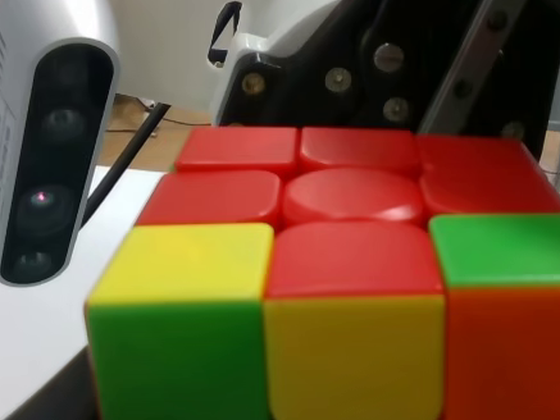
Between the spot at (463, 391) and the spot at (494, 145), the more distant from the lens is the spot at (494, 145).
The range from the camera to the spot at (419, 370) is 8 cm.
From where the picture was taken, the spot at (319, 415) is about 8 cm away.
